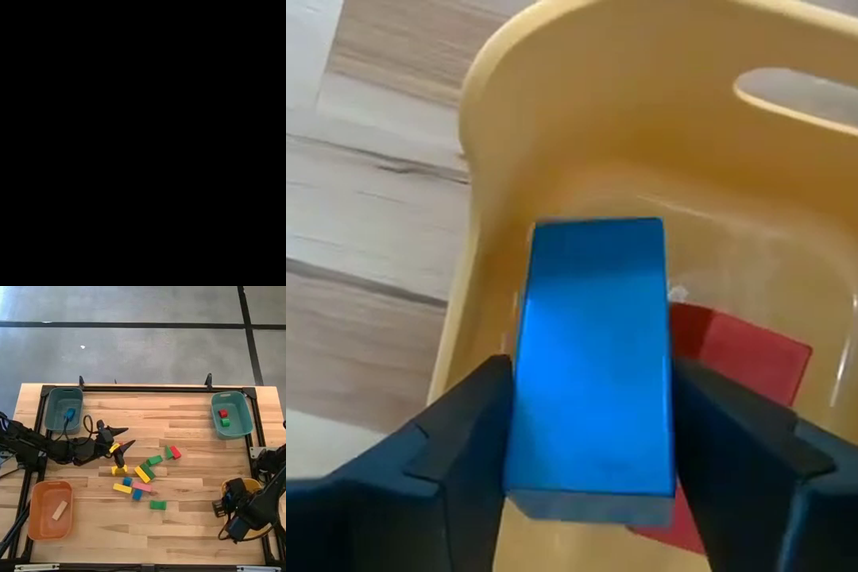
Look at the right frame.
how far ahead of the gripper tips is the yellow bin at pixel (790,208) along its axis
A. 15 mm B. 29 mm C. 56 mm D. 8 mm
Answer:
C
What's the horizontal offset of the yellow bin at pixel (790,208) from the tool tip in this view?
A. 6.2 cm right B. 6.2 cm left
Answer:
A
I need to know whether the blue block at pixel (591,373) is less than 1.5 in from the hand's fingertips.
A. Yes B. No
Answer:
A
